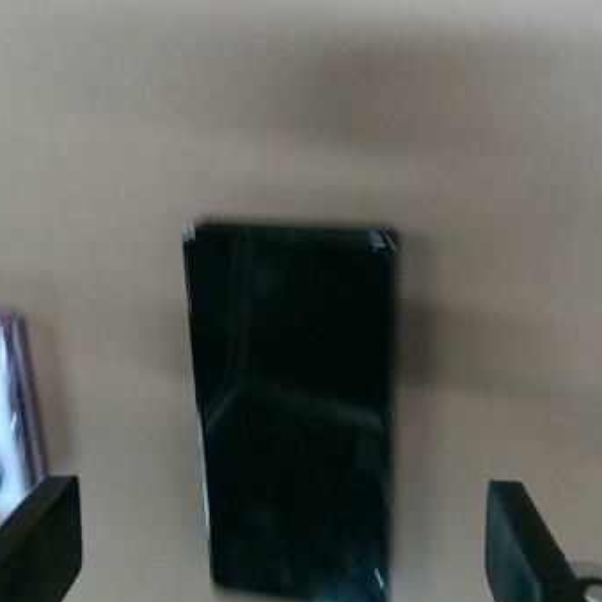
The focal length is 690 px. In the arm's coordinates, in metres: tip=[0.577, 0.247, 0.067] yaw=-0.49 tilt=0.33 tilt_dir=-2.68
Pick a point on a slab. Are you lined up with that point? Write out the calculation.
Slab: pixel (292, 414)
Going straight down, the gripper lands at: (333, 362)
Gap right in the picture ≈ -0.014 m
Gap up in the picture ≈ -0.021 m
Picture right, in the arm's axes = (cos(yaw), sin(yaw)) = (cos(-0.49), sin(-0.49)) = (0.882, -0.471)
Picture up, in the arm's axes = (-sin(yaw), cos(yaw)) = (0.471, 0.882)
Move = gap right × picture right + gap up × picture up = -0.014 × (0.882, -0.471) + (-0.021) × (0.471, 0.882) = (-0.022, -0.012) m
Goal = tip + move = (0.577, 0.247) + (-0.022, -0.012) = (0.555, 0.235) m
Length of the move = √((-0.022)² + (-0.012)²) = 0.025 m
Lined up (within 0.02 m)? 0.025 ≥ 0.02, so no
